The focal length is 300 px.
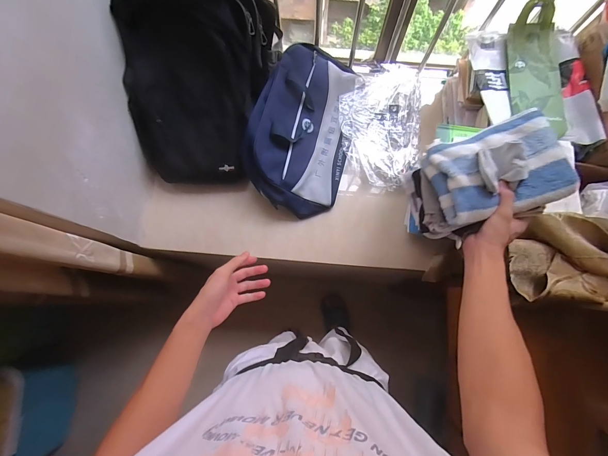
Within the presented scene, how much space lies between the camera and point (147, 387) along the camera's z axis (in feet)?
1.382

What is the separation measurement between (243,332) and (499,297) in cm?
112.5

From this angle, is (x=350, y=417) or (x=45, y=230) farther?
(x=45, y=230)

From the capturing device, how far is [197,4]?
26.14 inches

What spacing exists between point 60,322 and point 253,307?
2.331 ft

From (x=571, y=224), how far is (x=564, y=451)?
468mm

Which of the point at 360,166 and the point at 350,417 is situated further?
the point at 360,166

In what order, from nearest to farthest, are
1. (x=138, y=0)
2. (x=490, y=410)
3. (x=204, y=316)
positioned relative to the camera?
(x=490, y=410) < (x=204, y=316) < (x=138, y=0)

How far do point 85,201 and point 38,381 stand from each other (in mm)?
913

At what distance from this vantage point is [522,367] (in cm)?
36.9

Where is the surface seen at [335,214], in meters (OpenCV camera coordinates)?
(0.096, -0.042, 0.921)

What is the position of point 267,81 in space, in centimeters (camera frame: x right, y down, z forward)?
(-10.3, -41.0, 83.6)

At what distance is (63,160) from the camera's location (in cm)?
62.9

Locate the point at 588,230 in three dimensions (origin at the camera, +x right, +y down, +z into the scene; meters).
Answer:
(0.570, 0.006, 0.598)

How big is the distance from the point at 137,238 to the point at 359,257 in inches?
25.87

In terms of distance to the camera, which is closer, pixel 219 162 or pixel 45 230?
pixel 45 230

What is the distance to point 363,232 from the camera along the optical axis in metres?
0.932

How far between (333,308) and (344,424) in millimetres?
959

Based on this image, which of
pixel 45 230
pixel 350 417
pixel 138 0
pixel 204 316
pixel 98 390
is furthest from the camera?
pixel 98 390

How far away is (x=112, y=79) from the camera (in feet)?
2.385

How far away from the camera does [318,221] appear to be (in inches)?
35.84

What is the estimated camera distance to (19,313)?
0.941m

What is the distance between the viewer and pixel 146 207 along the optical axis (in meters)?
0.898
